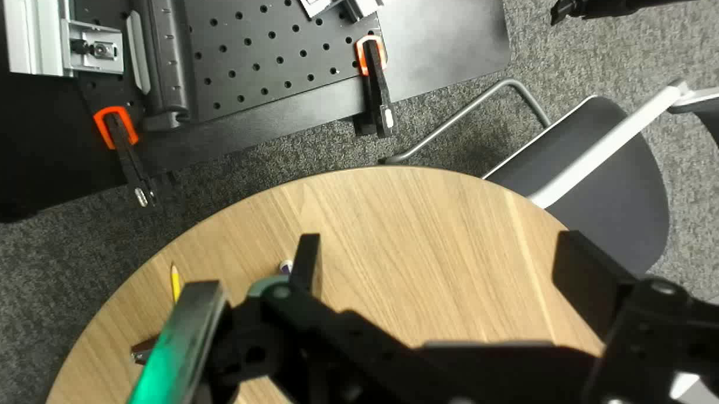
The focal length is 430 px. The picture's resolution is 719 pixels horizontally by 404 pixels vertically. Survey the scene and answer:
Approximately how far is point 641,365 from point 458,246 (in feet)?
1.711

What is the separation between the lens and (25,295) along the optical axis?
1159 millimetres

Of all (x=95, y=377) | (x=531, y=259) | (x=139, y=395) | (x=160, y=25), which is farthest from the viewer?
(x=531, y=259)

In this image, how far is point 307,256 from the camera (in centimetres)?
13.7

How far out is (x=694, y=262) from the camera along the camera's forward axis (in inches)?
66.86

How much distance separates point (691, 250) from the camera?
1.679 meters

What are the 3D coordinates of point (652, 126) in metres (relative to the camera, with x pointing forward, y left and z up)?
(1.506, -1.032, 0.267)

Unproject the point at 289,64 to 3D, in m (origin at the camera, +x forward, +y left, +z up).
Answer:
(0.442, 0.071, 0.141)

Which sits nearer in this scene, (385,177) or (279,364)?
(279,364)

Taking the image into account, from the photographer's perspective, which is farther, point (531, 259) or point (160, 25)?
point (531, 259)

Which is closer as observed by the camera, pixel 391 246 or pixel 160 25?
pixel 160 25

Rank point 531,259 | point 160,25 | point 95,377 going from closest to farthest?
point 160,25, point 95,377, point 531,259

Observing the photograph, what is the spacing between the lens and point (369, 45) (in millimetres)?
446

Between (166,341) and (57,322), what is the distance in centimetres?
138.5

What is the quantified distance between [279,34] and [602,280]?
1.278 ft

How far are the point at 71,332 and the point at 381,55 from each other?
123.2 cm

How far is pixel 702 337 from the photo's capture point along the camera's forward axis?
0.114m

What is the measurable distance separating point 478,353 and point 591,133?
0.978m

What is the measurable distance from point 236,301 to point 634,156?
0.928 meters

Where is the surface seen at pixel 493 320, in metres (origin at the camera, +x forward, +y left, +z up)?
(0.636, -0.200, -0.177)

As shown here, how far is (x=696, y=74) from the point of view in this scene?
4.968 ft

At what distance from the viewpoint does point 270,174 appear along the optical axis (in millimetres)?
1236

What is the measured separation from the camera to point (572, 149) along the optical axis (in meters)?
0.914
